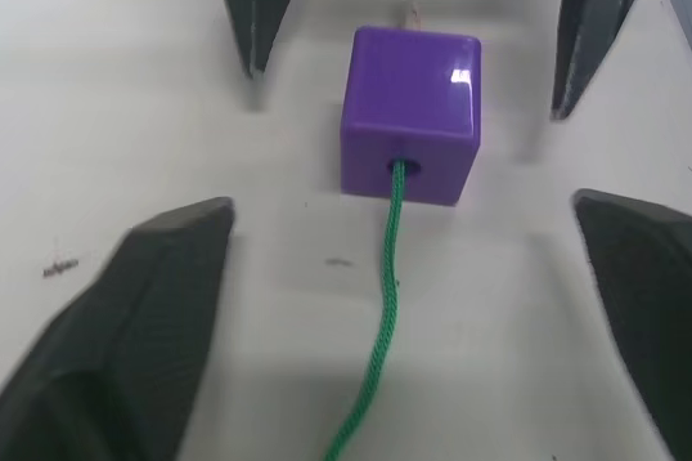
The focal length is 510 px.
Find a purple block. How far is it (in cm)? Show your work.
Pixel: (414, 81)
Opposite edges: (344, 108), (478, 123)
Apparent size = sqrt((478 - 344)**2 + (123 - 108)**2) = 135 px
Real size ~ 2.7 cm
Distance from the camera = focal length * real size / apparent size = 510 * 2.7 / 135 = 10.2 cm
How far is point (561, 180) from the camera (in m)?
0.124
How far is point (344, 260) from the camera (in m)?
0.111
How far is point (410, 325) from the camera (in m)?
0.104
